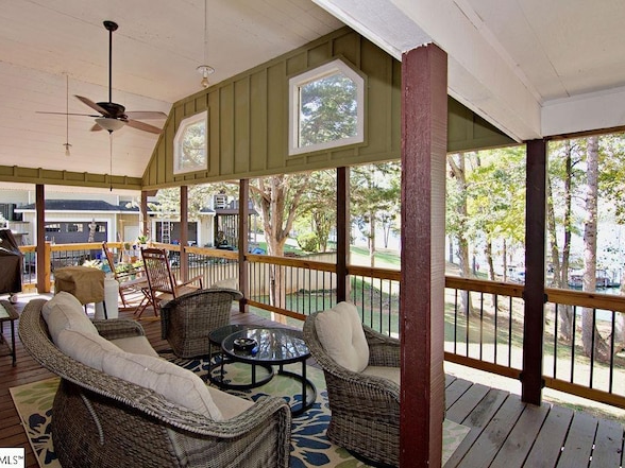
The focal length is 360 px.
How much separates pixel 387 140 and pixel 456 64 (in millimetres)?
2567

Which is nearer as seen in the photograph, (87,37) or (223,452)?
(223,452)

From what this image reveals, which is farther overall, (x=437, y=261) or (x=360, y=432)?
(x=360, y=432)

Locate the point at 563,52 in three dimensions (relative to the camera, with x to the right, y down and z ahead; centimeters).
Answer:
(145, -105, 213)

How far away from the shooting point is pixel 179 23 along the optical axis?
4.24 metres

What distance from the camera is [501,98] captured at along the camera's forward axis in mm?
2084

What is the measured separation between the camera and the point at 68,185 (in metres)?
7.73

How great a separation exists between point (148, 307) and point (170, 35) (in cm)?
432

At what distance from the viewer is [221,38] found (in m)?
4.64

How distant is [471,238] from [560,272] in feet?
7.12

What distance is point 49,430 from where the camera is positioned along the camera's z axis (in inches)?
99.3

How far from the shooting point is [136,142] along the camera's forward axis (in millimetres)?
7786

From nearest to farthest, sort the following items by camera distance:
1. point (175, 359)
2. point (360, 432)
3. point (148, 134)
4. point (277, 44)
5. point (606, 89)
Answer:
point (360, 432) < point (606, 89) < point (175, 359) < point (277, 44) < point (148, 134)

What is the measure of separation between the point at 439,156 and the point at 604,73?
1.92m

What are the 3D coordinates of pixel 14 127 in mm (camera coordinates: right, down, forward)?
(-5313, -1894, 6312)

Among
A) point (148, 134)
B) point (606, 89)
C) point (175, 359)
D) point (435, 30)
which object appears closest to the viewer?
point (435, 30)

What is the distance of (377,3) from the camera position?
1.16 meters

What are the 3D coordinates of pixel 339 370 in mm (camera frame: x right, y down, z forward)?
(168, 856, 2267)

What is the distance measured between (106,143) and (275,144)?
430 cm

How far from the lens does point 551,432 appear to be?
2722mm

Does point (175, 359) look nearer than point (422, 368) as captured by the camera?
No

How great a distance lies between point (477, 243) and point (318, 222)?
215 inches

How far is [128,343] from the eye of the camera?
3.01 m
